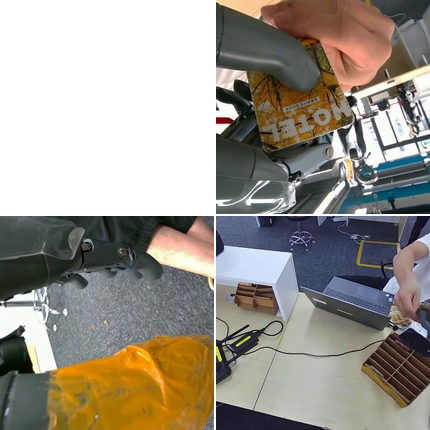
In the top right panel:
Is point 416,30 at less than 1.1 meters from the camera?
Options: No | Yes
No
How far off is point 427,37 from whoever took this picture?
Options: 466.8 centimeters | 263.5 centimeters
263.5 centimeters
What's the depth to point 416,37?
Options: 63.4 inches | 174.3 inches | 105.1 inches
105.1 inches
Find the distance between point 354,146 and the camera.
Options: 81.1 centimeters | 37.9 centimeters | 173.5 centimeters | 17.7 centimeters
173.5 centimeters
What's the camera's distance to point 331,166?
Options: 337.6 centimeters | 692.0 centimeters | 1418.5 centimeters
692.0 centimeters
